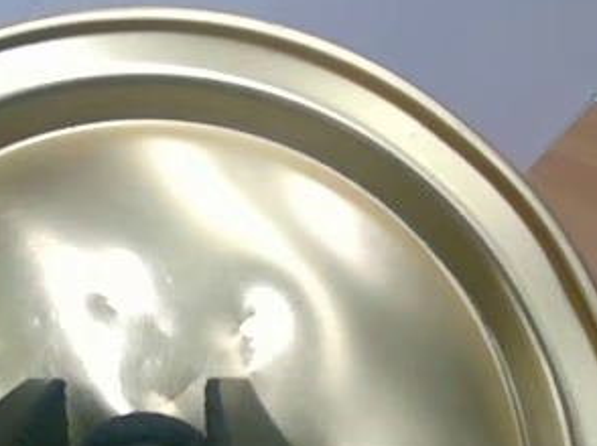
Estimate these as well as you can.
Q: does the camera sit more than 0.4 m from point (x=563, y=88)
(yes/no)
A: yes
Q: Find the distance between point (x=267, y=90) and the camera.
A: The camera is 0.14 m from point (x=267, y=90).
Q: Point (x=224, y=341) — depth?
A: Point (x=224, y=341) sits about 0.14 m away.
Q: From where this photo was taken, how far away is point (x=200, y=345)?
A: It's roughly 0.14 m from the lens.
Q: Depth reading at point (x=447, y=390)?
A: 0.14 m, roughly.
